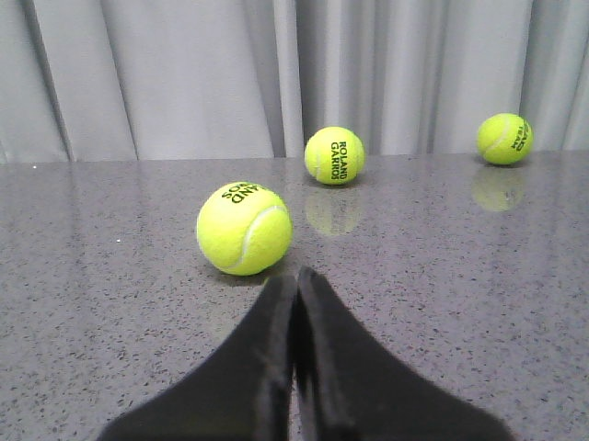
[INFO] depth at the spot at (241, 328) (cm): 9.0
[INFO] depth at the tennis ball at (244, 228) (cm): 30.2
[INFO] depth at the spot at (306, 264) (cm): 35.2
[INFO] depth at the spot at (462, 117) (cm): 65.1
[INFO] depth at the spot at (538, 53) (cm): 62.5
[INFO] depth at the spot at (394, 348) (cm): 25.3
